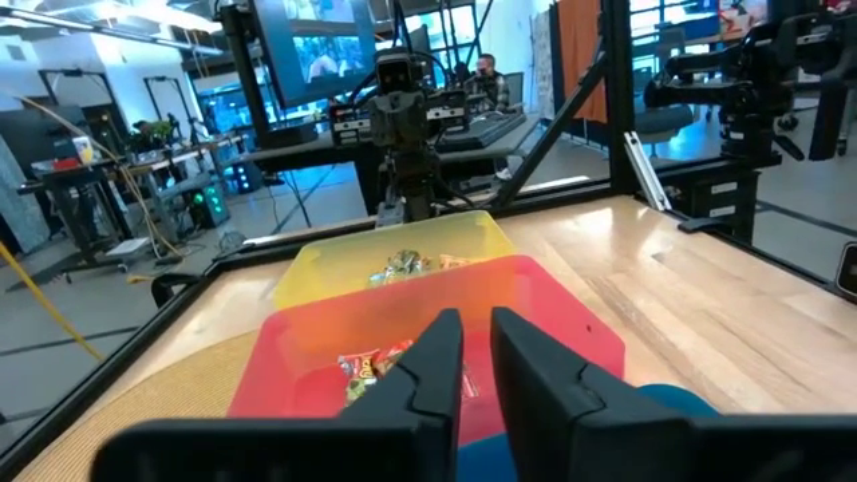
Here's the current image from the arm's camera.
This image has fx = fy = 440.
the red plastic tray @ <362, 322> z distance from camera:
426mm
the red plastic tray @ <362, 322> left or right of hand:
left
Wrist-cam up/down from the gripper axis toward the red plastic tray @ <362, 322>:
down
